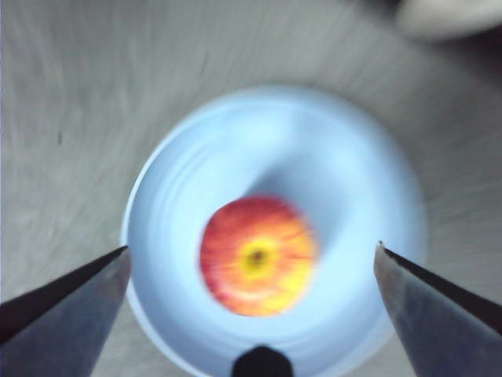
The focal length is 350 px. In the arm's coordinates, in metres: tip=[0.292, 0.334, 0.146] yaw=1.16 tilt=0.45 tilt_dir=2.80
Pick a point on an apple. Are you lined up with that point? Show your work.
Apple: pixel (258, 256)
Where the gripper would land: (259, 242)
Offset right in the picture ≈ 0.000 m
Offset up in the picture ≈ -0.007 m
Picture right, in the arm's axes = (cos(yaw), sin(yaw)) = (cos(1.16), sin(1.16)) = (0.399, 0.917)
Picture up, in the arm's axes = (-sin(yaw), cos(yaw)) = (-0.917, 0.399)
Move = offset right × picture right + offset up × picture up = 0.000 × (0.399, 0.917) + (-0.007) × (-0.917, 0.399) = (0.006, -0.003) m
New position = tip + move = (0.292, 0.334) + (0.006, -0.003) = (0.298, 0.331) m
Distance to move = √(0.006² + (-0.003)²) = 0.007 m
Lined up (within 0.02 m)? 0.007 < 0.02, so yes
